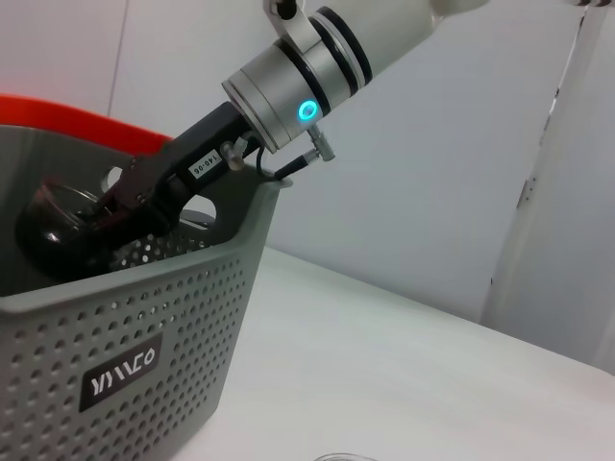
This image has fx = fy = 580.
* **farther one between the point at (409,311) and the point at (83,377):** point at (409,311)
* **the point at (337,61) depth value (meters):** 0.357
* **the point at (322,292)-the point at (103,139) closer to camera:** point at (103,139)
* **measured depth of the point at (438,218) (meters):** 0.881
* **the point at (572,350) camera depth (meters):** 0.876
